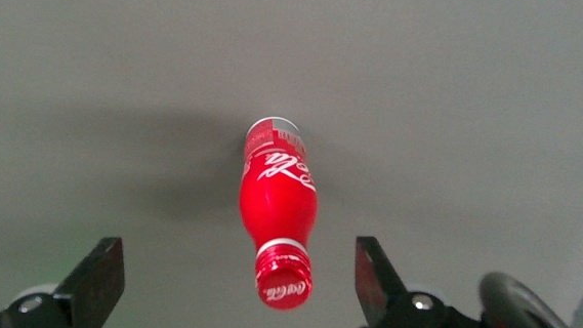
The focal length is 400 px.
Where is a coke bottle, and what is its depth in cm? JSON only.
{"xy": [279, 194], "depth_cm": 22.4}
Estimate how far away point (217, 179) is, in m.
0.371
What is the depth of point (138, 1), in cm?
32.6
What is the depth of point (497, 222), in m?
0.393
